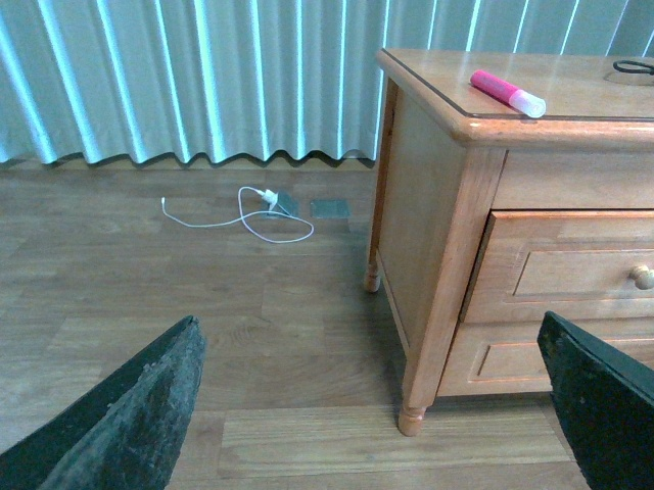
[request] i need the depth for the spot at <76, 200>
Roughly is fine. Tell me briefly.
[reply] 1.3 m.
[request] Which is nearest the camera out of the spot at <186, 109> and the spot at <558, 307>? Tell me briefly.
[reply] I'd say the spot at <558, 307>.
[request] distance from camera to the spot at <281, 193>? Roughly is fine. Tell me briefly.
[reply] The spot at <281, 193> sits about 1.3 m away.
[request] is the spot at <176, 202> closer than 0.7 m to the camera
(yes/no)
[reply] No
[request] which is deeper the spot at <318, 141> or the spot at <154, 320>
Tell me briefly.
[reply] The spot at <318, 141> is farther.
